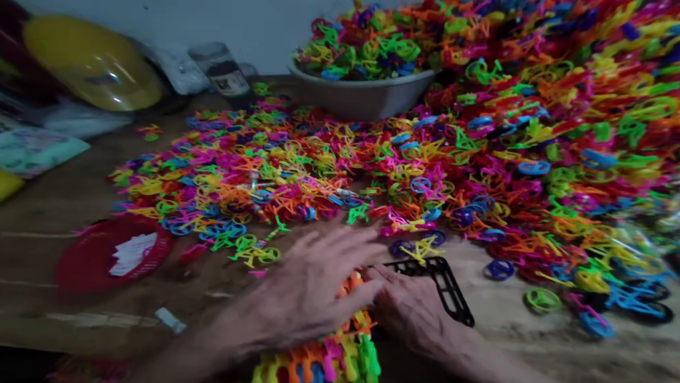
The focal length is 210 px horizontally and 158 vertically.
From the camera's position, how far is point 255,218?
1.216 ft

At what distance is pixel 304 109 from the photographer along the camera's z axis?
0.532 meters

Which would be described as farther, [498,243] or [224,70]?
[224,70]

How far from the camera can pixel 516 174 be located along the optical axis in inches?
10.66

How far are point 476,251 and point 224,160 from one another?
475mm

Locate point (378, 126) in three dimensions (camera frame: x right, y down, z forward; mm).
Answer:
(89, -193, 474)

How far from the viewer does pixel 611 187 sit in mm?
244

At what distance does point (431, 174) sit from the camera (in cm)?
31.4

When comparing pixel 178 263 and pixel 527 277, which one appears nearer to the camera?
pixel 527 277

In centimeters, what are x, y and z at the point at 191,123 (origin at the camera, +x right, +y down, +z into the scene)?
(-37.4, -23.1, 57.8)

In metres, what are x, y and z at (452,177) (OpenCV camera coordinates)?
(0.186, -0.030, 0.336)

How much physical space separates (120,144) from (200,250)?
524 millimetres

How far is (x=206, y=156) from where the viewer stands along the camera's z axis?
437 mm

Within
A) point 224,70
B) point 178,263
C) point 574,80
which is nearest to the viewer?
point 574,80

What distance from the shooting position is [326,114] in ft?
1.717

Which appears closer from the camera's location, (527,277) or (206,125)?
(527,277)

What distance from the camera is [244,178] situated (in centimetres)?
36.6

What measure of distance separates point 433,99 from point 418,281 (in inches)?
16.77

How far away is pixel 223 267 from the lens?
1.080ft

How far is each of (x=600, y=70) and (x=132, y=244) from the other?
73.8 centimetres

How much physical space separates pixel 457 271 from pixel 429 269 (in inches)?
1.46

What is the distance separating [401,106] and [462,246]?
0.385 m

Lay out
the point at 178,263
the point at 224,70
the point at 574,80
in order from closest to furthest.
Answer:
the point at 574,80 < the point at 178,263 < the point at 224,70
